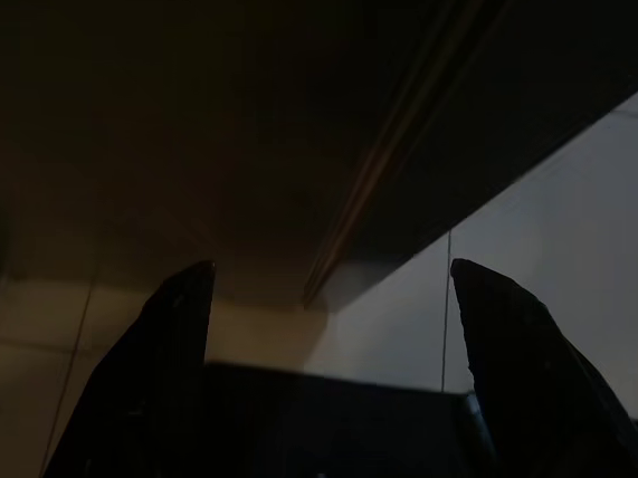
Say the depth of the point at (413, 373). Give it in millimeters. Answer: 748
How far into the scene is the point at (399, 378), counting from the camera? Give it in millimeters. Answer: 744
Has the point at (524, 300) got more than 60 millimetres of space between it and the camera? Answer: Yep.
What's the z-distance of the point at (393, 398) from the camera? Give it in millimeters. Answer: 734
